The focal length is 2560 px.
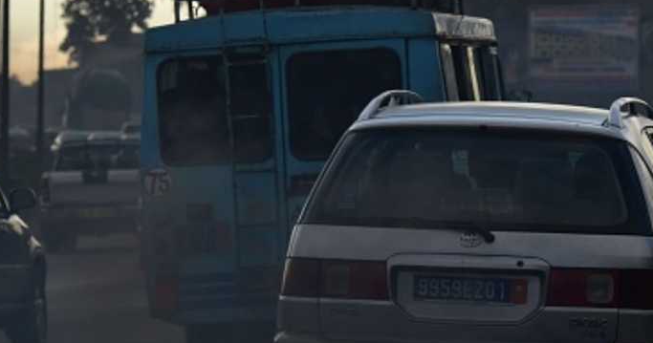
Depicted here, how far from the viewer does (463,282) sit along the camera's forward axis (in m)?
9.37

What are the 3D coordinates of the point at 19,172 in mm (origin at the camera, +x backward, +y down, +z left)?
(-66723, 26, 7978)

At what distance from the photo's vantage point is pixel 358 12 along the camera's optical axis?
14.5 m

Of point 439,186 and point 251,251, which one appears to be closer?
point 439,186

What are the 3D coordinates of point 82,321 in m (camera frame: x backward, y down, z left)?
(-21.81, 1.28, 2.07)

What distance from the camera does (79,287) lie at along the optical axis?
27.9m

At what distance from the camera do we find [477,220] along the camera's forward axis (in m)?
9.42

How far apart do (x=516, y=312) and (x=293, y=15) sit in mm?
5455

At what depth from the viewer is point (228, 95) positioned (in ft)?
47.7

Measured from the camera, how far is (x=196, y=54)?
14731mm

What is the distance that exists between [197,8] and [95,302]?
9225mm

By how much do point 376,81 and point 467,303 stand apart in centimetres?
523

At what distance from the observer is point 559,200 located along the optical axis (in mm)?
9467

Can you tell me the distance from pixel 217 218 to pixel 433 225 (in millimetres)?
5081

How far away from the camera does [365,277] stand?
942 centimetres

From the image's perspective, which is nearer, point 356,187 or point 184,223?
point 356,187

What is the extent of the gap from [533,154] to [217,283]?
4.91 m

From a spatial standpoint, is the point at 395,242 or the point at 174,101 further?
the point at 174,101

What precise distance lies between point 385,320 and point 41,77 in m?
62.3

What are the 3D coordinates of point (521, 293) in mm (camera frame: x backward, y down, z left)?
(-9308, 445, -709)

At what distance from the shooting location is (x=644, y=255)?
30.6 feet
